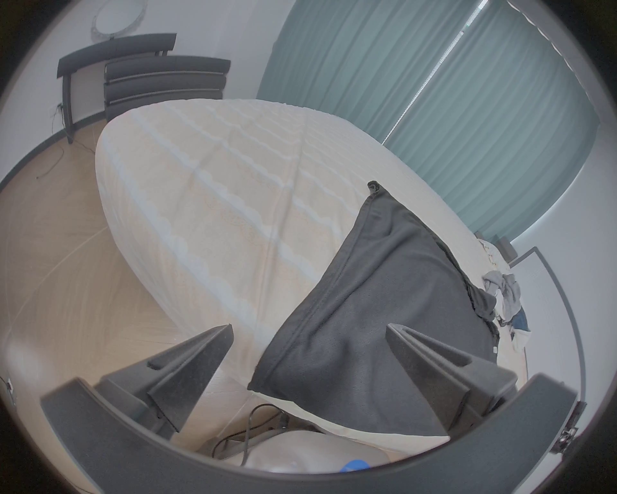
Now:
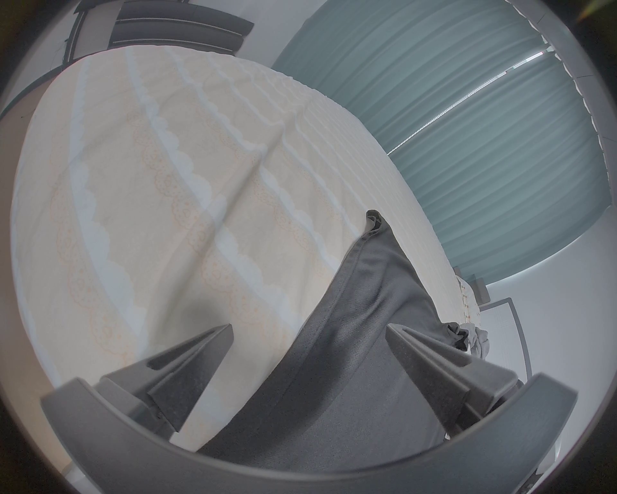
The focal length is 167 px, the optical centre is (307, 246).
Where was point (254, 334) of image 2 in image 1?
[321, 238]
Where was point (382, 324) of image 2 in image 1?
[395, 244]
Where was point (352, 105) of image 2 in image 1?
[339, 109]
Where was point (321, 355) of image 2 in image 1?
[359, 251]
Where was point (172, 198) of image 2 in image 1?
[263, 184]
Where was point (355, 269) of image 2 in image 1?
[368, 215]
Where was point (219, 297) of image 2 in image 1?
[300, 222]
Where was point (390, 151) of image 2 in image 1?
[384, 140]
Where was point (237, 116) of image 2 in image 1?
[271, 142]
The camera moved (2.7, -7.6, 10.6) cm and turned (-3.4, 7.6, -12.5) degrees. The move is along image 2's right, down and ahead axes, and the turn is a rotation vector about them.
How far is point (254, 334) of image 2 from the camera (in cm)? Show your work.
Match in image 1: (321, 238)
Lens distortion: too large to triangulate
Depth by eye ≈ 9.5 cm
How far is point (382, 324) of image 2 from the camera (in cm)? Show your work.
Match in image 1: (395, 244)
Lens distortion: too large to triangulate
Depth by eye ≈ 16.8 cm
